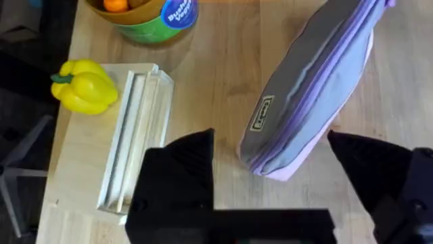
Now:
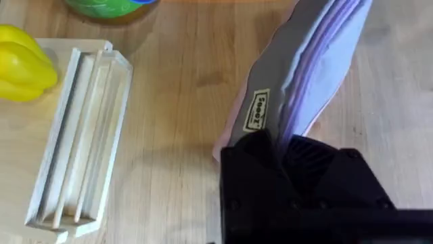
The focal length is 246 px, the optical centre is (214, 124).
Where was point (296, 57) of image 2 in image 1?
[303, 73]
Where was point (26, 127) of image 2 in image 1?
[96, 133]
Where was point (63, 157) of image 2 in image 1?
[123, 157]
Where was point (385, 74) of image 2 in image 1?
[406, 78]
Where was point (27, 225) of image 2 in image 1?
[98, 209]
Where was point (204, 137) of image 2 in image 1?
[234, 140]
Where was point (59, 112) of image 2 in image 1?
[119, 122]
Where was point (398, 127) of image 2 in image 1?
[419, 128]
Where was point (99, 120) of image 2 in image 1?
[148, 127]
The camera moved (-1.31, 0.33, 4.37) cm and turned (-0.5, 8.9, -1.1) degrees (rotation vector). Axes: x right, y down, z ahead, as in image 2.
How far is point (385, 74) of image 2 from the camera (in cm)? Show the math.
Match in image 1: (406, 78)
Lens distortion: small
Without the rotation = (406, 78) rotated by (0.5, -8.9, 1.1) degrees = (352, 83)
Parallax in x = 352 - 385 = -33 px
Pixels from centre = 352 - 214 = 138 px
Depth = (focal length * move right - pixels from centre * move ahead) / parallax = (246 * (-1.31) - 138 * 4.37) / (-33) = (-322.26 - 603.06) / (-33) = -925.32 / (-33) = 28.0 cm
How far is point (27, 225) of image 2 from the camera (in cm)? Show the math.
Match in image 1: (98, 209)
Lens distortion: small
Without the rotation = (98, 209) rotated by (0.5, -8.9, 1.1) degrees = (46, 212)
Parallax in x = 46 - 27 = 19 px
Pixels from centre = 46 - 214 = -168 px
Depth = (focal length * move right - pixels from centre * move ahead) / parallax = (246 * (-1.31) - (-168) * 4.37) / 19 = (-322.26 - (-734.16)) / 19 = 411.9 / 19 = 21.7 cm
